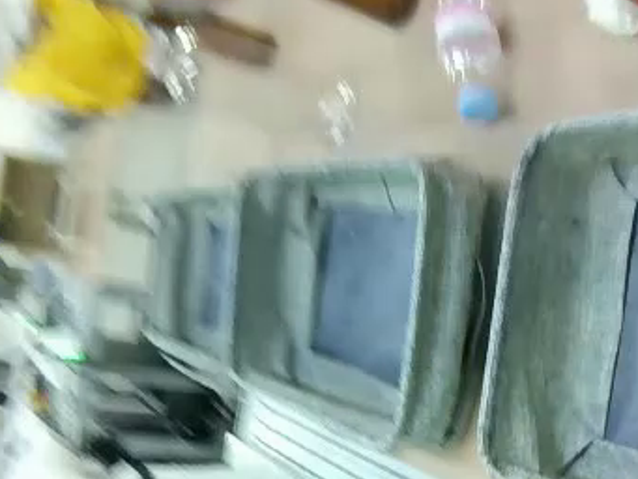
please estimate depth for the surface at (x=491, y=90)
=> 57.1 cm
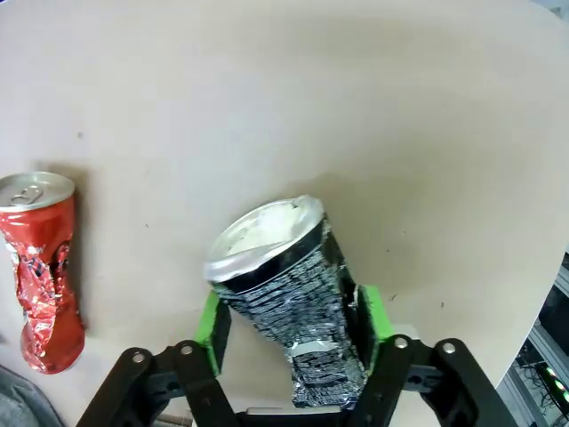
please estimate depth for the surface at (x=399, y=144)
=> 14.2 cm
